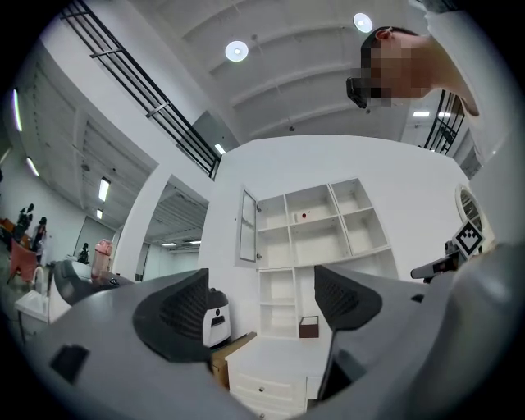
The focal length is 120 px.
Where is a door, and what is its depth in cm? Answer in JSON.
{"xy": [248, 225], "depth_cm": 94.5}
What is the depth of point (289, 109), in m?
3.676
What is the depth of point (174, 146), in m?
1.455
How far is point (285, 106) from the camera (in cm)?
358.0
